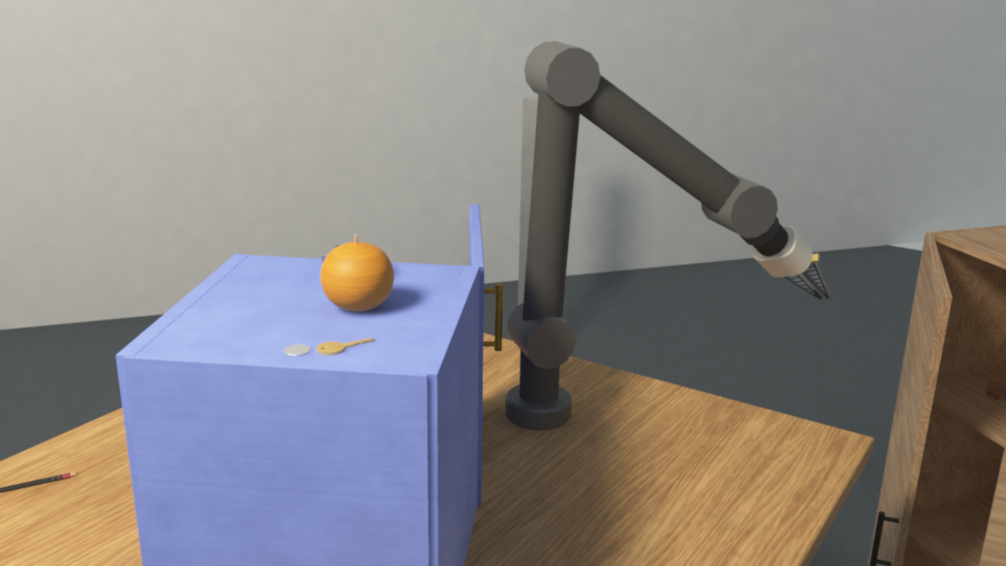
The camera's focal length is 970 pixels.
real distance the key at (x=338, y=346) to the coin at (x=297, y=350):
38 mm.
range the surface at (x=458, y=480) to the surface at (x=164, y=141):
3100 mm.
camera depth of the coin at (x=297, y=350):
893 mm.
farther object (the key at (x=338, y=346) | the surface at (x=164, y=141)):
The surface at (x=164, y=141).
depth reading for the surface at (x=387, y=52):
3925 mm.
